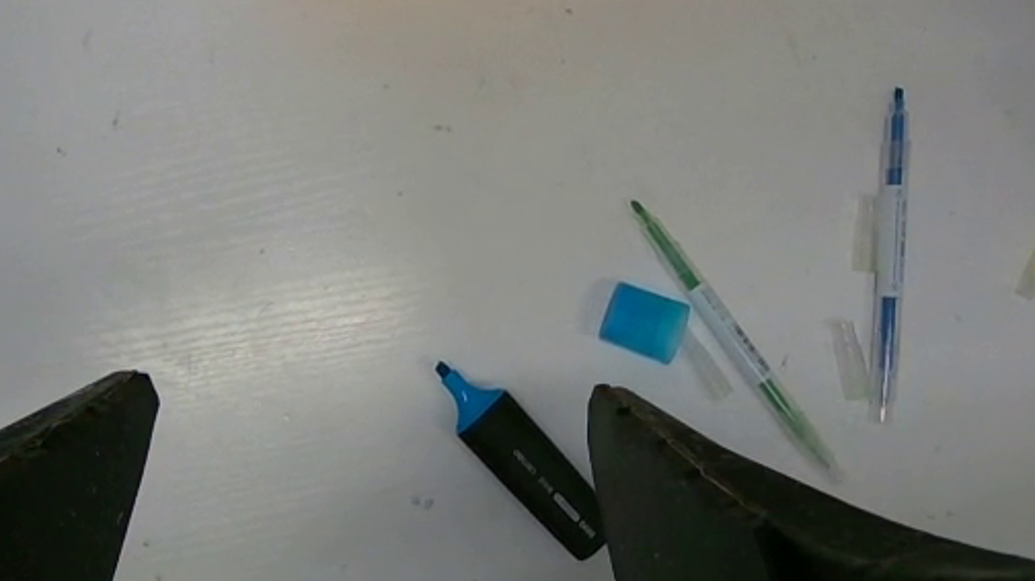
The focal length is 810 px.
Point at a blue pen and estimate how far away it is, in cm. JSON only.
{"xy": [890, 249], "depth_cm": 34.4}
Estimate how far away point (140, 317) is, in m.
0.345
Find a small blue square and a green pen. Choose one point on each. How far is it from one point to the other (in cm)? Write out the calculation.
Small blue square: at (645, 321), depth ≈ 33.3 cm
Green pen: at (734, 335), depth ≈ 33.8 cm
Difference across the image ≈ 3.9 cm
Depth difference = 33.8 - 33.3 = 0.5 cm
Distance = √(difference across the image² + depth difference²) = √(3.9² + 0.5²) = 3.9 cm
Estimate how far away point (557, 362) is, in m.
0.343
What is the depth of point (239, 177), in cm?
35.0
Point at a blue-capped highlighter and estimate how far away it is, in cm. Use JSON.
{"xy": [522, 458], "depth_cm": 32.6}
